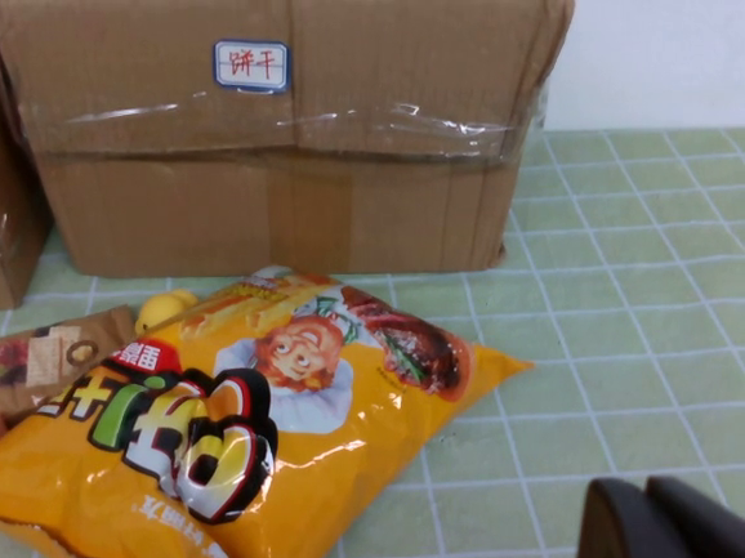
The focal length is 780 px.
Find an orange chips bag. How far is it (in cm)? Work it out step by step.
Pixel: (196, 473)
Opposite edges: (136, 343), (334, 542)
Apparent size = sqrt((334 - 136)^2 + (542 - 343)^2) = 281 px
True size: about 12.9 cm
Depth = focal length * true size / apparent size = 780 * 12.9 / 281 = 35.8 cm
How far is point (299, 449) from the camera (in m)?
0.34
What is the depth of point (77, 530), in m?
0.32
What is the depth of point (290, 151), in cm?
44.6
